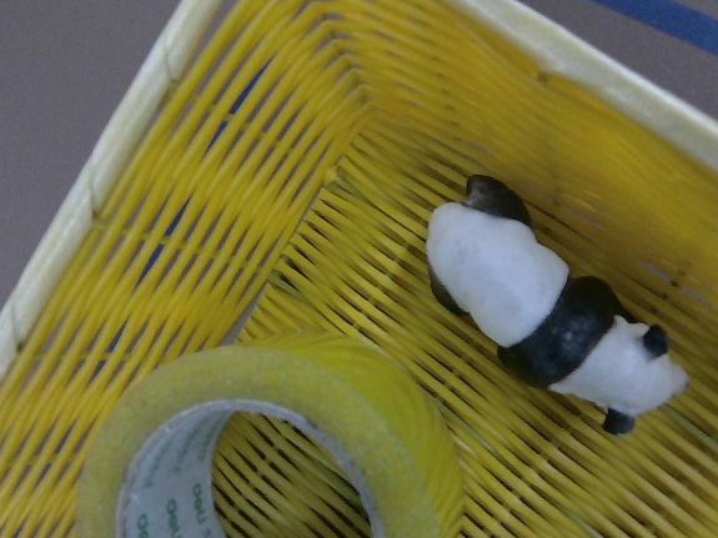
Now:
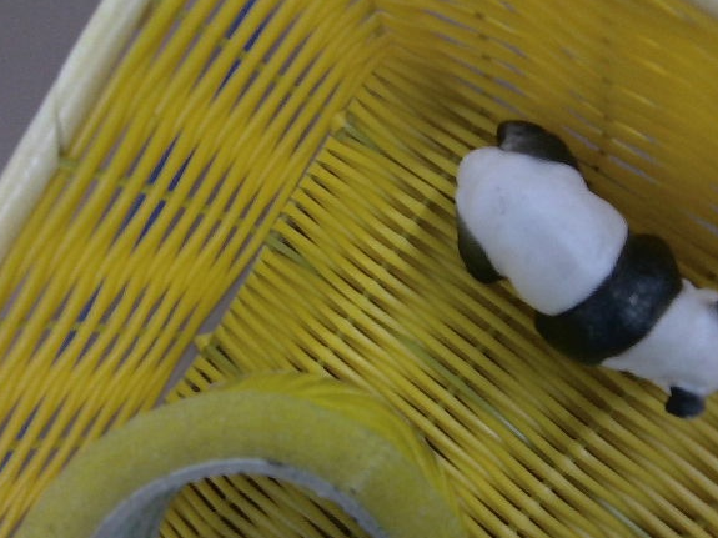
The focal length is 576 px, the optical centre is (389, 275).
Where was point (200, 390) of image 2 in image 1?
hidden
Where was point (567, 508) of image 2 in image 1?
[533, 515]
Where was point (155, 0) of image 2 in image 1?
[171, 88]
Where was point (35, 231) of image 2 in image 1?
[72, 279]
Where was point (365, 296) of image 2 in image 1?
[354, 327]
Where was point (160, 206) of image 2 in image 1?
[177, 254]
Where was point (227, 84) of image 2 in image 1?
[233, 150]
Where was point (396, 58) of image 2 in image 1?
[379, 120]
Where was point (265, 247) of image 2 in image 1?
[267, 284]
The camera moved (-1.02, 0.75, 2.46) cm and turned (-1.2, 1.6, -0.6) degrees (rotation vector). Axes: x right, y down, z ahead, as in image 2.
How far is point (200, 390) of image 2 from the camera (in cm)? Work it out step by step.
Same point in image 1: hidden, so can't triangulate
Depth ≈ 19.3 cm
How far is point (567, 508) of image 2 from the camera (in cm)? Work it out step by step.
Same point in image 1: (533, 515)
Lens distortion: small
Without the rotation = (533, 515) rotated by (1.2, -1.6, 0.6) degrees = (512, 501)
Shift in x = 512 - 567 = -55 px
Pixels from centre = 512 - 389 = 123 px
Depth = (focal length * move right - pixels from centre * move ahead) / shift = (576 * (-1.02) - 123 * 2.46) / (-55) = (-587.52 - 302.58) / (-55) = -890.1 / (-55) = 16.2 cm
